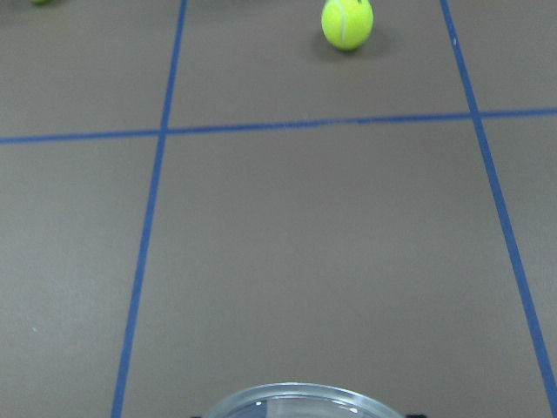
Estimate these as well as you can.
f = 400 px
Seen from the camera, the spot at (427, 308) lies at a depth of 0.410 m.
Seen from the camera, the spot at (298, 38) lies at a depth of 0.648 m.
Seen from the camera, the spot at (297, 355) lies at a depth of 0.403 m.
